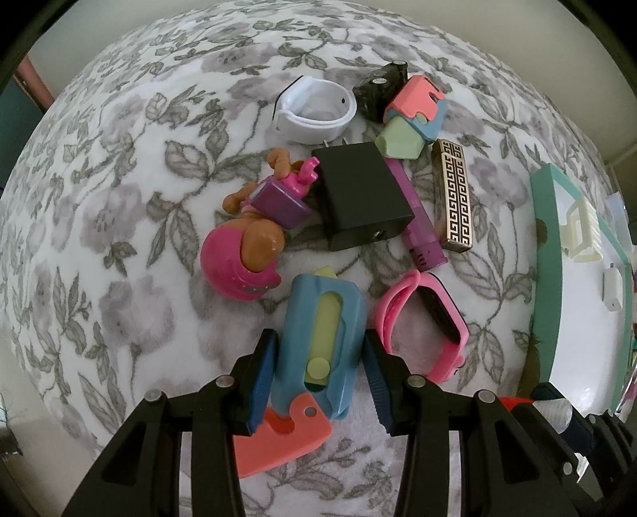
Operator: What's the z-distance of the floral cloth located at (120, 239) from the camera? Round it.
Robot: About 13 cm.
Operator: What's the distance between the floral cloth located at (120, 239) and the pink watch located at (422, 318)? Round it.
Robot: About 21 cm.
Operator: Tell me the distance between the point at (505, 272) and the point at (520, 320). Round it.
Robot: About 4 cm.
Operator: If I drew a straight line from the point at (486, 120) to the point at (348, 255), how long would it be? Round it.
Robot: About 21 cm.
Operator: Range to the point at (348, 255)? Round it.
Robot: About 14 cm.
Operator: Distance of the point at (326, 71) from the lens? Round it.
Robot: About 16 cm.
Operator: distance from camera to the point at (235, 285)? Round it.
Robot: About 10 cm.
